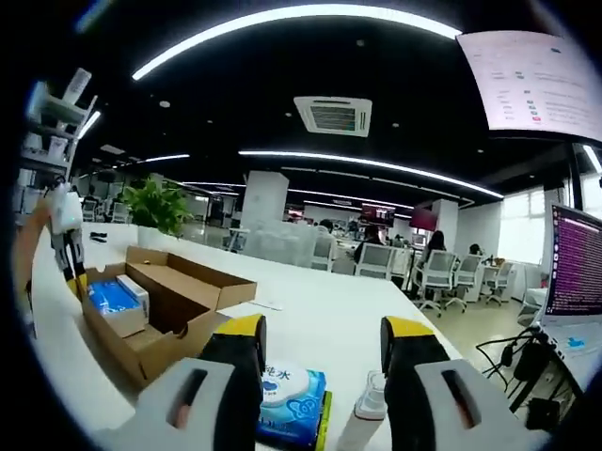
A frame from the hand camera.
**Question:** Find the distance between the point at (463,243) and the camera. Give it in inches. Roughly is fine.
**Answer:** Roughly 165 inches

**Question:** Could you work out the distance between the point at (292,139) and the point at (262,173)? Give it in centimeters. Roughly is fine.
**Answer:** Roughly 181 centimeters

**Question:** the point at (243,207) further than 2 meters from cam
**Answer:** Yes

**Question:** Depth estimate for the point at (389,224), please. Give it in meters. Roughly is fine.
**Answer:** Roughly 3.23 meters

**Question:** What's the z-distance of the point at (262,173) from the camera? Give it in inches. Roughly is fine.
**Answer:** Roughly 191 inches

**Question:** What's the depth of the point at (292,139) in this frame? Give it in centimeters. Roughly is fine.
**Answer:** Roughly 330 centimeters

